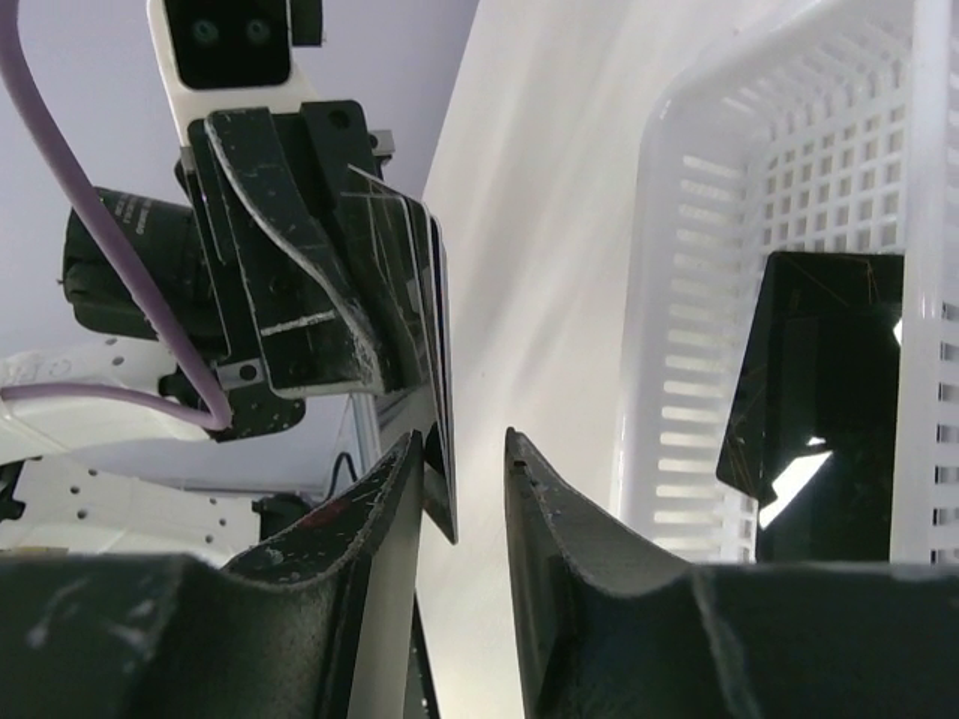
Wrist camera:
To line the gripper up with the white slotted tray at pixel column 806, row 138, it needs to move 11.8 centimeters to the right.
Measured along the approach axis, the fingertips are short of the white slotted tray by 10.9 centimeters.
